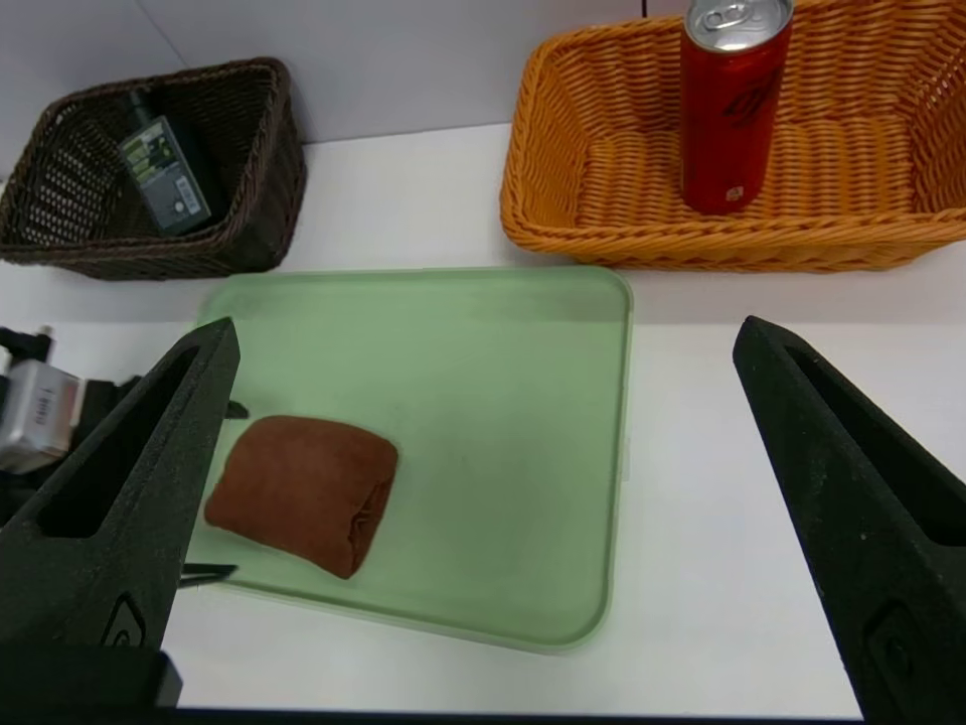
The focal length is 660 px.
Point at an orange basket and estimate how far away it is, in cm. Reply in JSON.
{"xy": [523, 191], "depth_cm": 45.3}
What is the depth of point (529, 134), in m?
0.470
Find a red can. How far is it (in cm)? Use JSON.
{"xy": [731, 121], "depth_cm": 39.0}
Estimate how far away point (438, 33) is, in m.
0.524
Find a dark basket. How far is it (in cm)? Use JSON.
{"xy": [273, 171], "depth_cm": 56.1}
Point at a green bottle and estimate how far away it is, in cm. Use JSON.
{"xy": [165, 171], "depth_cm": 59.7}
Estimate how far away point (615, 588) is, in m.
0.397
